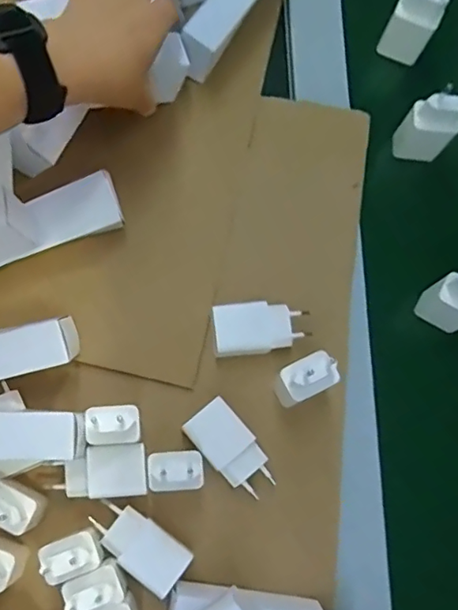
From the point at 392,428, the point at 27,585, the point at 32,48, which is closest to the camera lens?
the point at 32,48

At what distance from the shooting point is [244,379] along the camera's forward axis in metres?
0.436

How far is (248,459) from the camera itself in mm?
398

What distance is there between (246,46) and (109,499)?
1.394 feet

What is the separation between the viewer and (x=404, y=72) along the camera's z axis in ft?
1.879

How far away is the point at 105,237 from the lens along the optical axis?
1.495 feet

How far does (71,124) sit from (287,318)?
239 millimetres

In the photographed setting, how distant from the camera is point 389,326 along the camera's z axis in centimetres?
62.2

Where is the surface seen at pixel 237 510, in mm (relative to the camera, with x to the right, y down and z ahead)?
(6, 162, 407)

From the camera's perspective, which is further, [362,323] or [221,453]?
[362,323]

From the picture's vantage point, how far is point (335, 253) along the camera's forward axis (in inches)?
18.95

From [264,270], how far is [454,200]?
250 millimetres

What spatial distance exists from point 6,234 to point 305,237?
249mm

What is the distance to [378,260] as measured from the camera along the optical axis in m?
0.624

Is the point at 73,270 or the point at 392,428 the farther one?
the point at 392,428

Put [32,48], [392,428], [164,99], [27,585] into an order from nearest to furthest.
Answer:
[32,48] < [27,585] < [164,99] < [392,428]

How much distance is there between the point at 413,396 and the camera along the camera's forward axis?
604mm

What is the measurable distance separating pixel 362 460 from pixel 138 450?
183 mm

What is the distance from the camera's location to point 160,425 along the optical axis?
424mm

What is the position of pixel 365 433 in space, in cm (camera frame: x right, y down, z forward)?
(11.0, 10.7, 44.4)

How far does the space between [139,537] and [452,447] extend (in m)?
0.358

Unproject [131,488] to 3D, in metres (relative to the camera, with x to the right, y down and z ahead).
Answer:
(-0.074, 0.139, 0.384)

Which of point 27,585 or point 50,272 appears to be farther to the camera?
point 50,272
